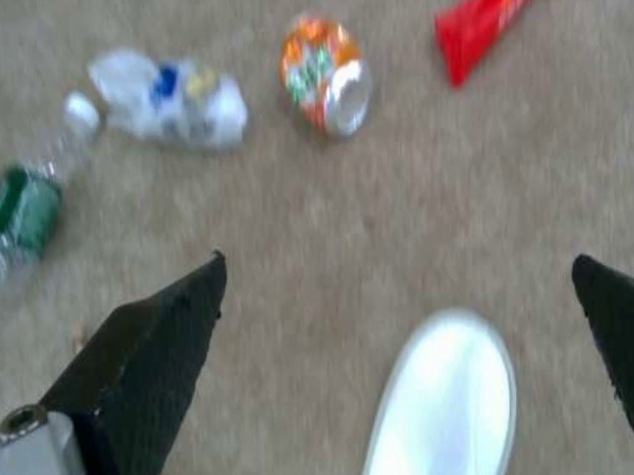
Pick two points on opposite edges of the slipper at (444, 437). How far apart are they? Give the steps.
Actual span ≈ 11.7 cm
Endpoints: (376, 418), (509, 456)
Span in pixels = √((509 - 376)² + (456 - 418)²) = 138 px
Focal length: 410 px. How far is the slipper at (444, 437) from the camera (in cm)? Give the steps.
Depth = focal length · actual span / span in pixels = 410 · 11.7 / 138 = 34.8 cm
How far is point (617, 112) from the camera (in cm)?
46.2
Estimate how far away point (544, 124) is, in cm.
45.8
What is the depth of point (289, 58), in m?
0.437
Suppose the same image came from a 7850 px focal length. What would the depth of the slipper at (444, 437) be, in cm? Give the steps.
Depth = focal length · actual span / span in pixels = 7850 · 11.7 / 138 = 665.5 cm
